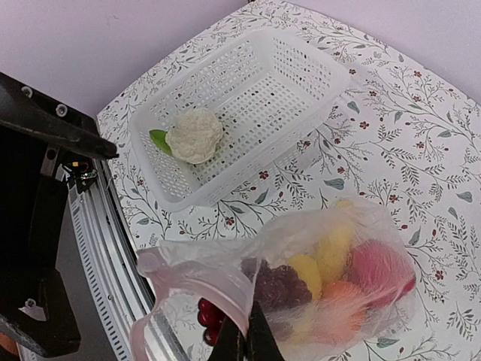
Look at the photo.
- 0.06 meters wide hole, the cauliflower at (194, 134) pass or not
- No
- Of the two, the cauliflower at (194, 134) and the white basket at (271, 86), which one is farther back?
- The white basket
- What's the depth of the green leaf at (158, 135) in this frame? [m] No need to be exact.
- 0.47 meters
